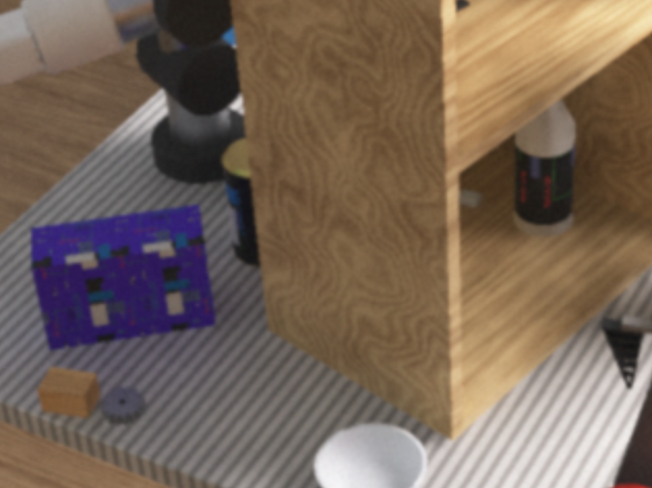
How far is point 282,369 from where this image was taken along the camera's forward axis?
5.202 ft

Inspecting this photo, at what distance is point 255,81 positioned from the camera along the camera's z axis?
142.9 centimetres

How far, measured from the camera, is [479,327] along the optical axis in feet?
5.218

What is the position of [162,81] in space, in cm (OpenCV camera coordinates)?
(-17.0, -16.9, 175.4)

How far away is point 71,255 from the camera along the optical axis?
1.572 meters

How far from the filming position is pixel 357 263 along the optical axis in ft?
4.796

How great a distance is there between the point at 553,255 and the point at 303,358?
275 mm

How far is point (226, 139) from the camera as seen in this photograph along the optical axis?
1.817 metres

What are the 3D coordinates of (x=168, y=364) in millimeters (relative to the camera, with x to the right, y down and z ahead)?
(-148, 114, 1601)

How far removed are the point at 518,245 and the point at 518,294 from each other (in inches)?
2.97

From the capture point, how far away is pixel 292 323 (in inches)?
62.59

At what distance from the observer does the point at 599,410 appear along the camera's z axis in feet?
4.973
